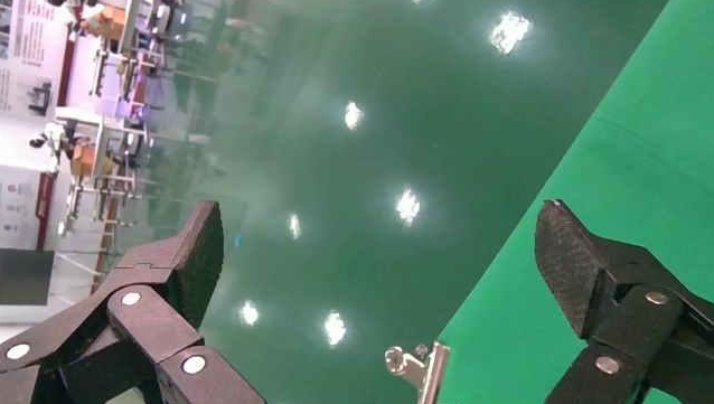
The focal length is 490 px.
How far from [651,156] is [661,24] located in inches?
3.31

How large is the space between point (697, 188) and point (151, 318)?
0.295 meters

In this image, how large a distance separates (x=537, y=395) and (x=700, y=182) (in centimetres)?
17.6

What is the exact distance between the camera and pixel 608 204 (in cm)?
31.7

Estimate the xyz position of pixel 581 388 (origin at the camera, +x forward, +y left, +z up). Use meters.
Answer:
(0.082, -0.037, -0.031)

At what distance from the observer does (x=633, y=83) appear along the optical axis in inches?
12.30

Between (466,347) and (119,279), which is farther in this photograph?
(466,347)

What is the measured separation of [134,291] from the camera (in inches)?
4.22

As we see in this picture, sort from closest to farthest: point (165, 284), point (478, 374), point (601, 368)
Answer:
point (601, 368) → point (165, 284) → point (478, 374)

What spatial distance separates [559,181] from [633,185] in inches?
2.11

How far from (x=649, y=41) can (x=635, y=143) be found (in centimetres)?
6.6

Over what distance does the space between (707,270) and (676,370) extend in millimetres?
208

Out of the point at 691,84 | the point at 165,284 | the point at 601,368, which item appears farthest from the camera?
the point at 691,84

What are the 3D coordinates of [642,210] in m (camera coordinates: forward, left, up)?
(0.299, -0.175, -0.005)

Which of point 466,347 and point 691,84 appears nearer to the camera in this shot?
point 691,84

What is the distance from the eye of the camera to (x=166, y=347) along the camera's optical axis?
0.298 feet

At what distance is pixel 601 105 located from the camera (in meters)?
0.329

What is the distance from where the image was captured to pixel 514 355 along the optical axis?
366 millimetres

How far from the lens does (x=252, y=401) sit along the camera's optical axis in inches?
3.12

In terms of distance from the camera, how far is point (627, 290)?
0.370ft

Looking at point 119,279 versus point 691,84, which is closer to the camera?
point 119,279

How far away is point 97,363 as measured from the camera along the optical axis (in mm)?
98

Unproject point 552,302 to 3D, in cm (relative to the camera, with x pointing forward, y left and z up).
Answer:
(34.4, -13.6, -7.0)
